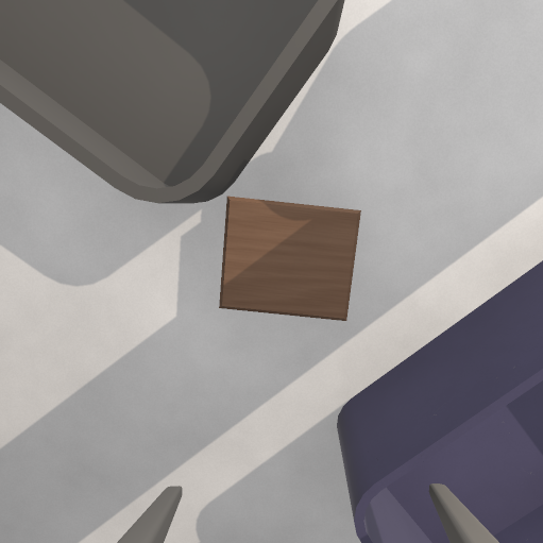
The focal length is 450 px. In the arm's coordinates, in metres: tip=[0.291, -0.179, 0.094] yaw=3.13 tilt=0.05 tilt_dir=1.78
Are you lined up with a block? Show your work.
Block: at (288, 258)
Going straight down, the gripper lands at: (302, 413)
Gap right in the picture: about -0.005 m
Gap up in the picture: about 0.078 m
Picture right, in the arm's axes = (cos(yaw), sin(yaw)) = (cos(3.13), sin(3.13)) = (-1.000, 0.012)
Picture up, in the arm's axes = (-sin(yaw), cos(yaw)) = (-0.012, -1.000)
Move = gap right * picture right + gap up * picture up = -0.005 * (-1.000, 0.012) + 0.078 * (-0.012, -1.000) = (0.004, -0.078) m
New position = tip + move = (0.291, -0.179) + (0.004, -0.078) = (0.295, -0.257) m
Length of the move = sqrt(0.004^2 + (-0.078)^2) = 0.078 m
Lined up (within 0.02 m)? 0.078 >= 0.02, so no
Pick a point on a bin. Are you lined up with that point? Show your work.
Bin: at (501, 458)
Going straight down, the gripper lands at: (302, 413)
Gap right in the picture: about 0.095 m
Gap up in the picture: about -0.023 m
Picture right, in the arm's axes = (cos(yaw), sin(yaw)) = (cos(3.13), sin(3.13)) = (-1.000, 0.012)
Picture up, in the arm's axes = (-sin(yaw), cos(yaw)) = (-0.012, -1.000)
Move = gap right * picture right + gap up * picture up = 0.095 * (-1.000, 0.012) + (-0.023) * (-0.012, -1.000) = (-0.095, 0.024) m
New position = tip + move = (0.291, -0.179) + (-0.095, 0.024) = (0.196, -0.155) m
Length of the move = sqrt((-0.095)^2 + 0.024^2) = 0.098 m
Lined up (within 0.02 m)? 0.098 >= 0.02, so no
